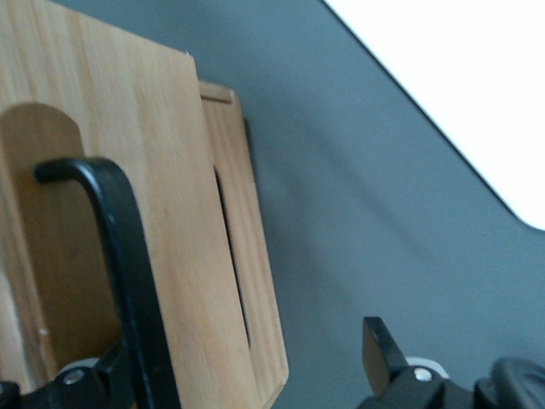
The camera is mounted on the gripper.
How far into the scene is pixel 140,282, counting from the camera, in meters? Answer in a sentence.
The camera sees pixel 140,282 at a depth of 0.114 meters.
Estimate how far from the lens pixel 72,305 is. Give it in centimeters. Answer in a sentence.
Measured from the camera, pixel 72,305 is 13.3 centimeters away.
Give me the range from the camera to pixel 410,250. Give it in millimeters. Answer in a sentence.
In camera coordinates, pixel 410,250 has a depth of 342 millimeters.
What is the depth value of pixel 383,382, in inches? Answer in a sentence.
The z-distance from the camera to pixel 383,382 is 4.3 inches.
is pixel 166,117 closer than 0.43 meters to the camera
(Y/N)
Y
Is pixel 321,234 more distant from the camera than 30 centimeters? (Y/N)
Y
